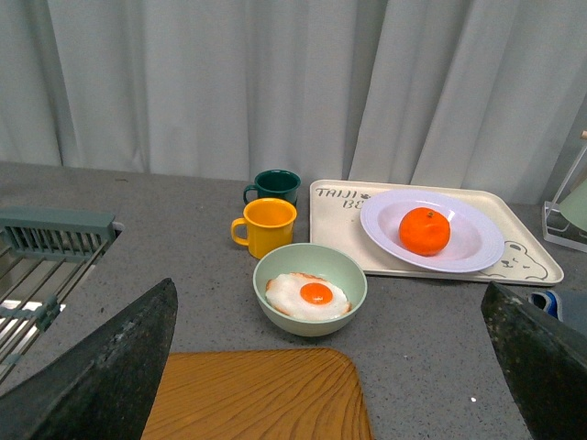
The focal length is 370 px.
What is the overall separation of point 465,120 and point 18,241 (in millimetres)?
813

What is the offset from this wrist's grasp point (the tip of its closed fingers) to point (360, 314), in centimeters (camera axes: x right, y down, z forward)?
(7.7, 9.6, 36.7)

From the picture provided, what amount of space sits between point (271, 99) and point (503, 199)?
507 mm

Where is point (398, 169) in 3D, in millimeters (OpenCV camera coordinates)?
(212, -113, 733)

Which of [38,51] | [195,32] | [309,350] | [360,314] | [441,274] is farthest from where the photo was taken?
[38,51]

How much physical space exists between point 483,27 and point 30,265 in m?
0.83

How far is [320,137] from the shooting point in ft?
2.28

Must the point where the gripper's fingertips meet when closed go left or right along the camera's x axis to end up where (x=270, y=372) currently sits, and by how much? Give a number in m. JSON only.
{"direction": "left", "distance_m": 0.034}

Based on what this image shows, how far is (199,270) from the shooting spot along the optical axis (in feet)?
1.71

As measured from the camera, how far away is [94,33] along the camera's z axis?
2.030 feet

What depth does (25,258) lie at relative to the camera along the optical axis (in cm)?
62.0

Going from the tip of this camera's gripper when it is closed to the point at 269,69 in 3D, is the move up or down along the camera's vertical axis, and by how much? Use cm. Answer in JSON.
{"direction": "up", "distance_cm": 29.4}

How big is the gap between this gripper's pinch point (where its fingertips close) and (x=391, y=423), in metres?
0.31

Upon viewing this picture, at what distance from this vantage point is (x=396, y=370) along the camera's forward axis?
0.40m

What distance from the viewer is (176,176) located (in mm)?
766

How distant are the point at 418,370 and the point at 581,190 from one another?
436mm

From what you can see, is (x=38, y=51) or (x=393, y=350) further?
(x=38, y=51)

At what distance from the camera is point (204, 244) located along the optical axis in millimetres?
576

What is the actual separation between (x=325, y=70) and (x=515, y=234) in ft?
1.44

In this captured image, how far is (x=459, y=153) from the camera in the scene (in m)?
0.69

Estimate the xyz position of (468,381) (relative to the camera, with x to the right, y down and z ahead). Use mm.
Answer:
(188, 168, 390)

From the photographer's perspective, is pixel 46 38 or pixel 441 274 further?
pixel 46 38

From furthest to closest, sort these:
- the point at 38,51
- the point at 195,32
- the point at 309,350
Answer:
the point at 38,51 > the point at 195,32 > the point at 309,350

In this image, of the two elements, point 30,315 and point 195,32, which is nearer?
point 30,315

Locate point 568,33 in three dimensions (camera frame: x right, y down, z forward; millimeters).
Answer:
(427, -297, 563)

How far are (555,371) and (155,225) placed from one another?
1.996 ft

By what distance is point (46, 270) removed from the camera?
23.43 inches
